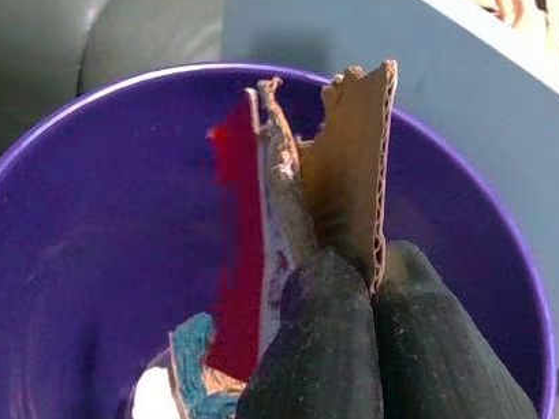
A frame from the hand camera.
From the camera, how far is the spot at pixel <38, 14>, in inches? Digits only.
21.8
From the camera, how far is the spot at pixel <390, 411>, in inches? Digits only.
2.4
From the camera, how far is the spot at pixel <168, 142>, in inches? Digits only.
12.4
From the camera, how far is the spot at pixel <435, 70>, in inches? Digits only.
12.3
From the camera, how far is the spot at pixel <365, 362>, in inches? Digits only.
2.5
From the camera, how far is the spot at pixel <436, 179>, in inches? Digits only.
12.2
